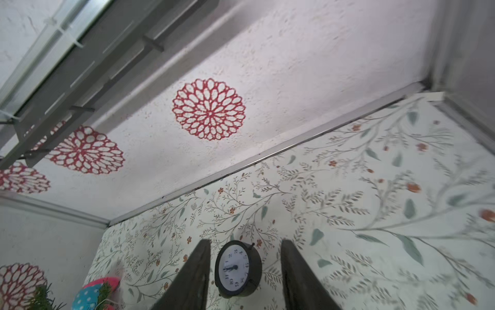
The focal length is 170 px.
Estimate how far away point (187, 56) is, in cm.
32.1
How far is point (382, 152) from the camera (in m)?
0.331
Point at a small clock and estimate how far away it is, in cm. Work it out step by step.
Pixel: (238, 265)
Endpoints: (214, 269), (261, 269)
Span in the image = 261 - 214 = 47 px
Physical span: about 9.5 cm
Depth = focal length * physical span / span in the image = 170 * 9.5 / 47 = 34.4 cm
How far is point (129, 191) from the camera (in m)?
0.630
